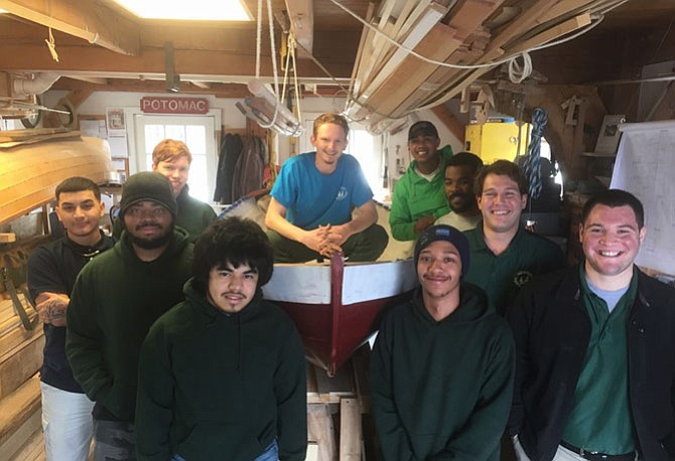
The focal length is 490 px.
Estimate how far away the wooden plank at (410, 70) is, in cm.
146.0
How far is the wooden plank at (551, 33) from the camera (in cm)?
109.9
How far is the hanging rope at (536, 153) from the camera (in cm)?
183.5
